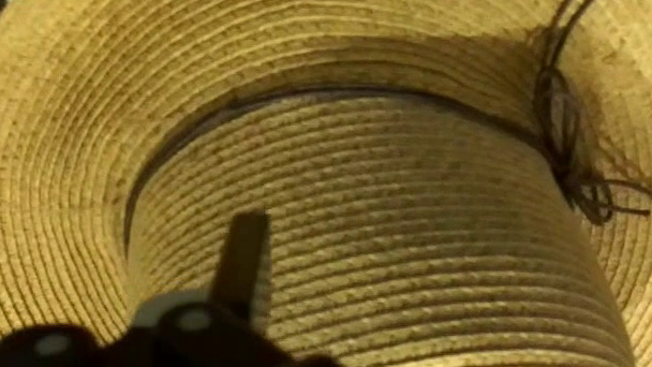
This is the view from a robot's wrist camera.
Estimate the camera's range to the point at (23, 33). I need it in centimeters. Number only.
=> 22.5
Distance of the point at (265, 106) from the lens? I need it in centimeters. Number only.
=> 22.7
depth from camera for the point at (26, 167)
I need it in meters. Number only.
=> 0.264
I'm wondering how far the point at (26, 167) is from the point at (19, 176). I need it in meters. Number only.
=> 0.004
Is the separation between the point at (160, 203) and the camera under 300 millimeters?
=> yes
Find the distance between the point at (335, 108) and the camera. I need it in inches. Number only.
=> 8.8
